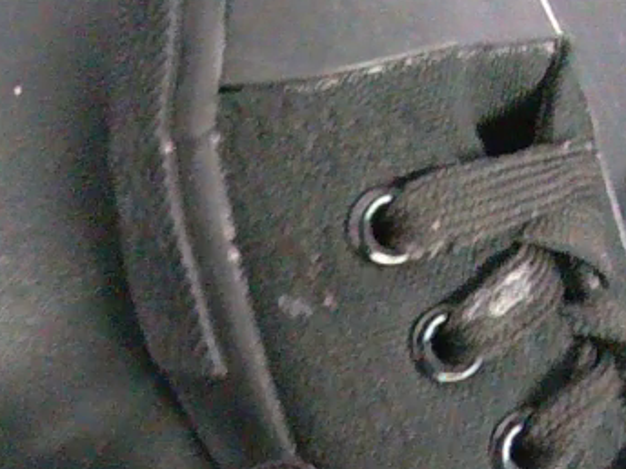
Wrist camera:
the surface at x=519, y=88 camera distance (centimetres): 11
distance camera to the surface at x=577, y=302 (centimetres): 10
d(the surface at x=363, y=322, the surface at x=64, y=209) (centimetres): 5
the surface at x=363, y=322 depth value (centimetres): 8
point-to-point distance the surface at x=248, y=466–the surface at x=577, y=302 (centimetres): 5
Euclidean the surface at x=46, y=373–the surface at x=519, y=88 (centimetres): 8
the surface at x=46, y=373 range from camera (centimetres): 10
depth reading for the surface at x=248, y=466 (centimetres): 9
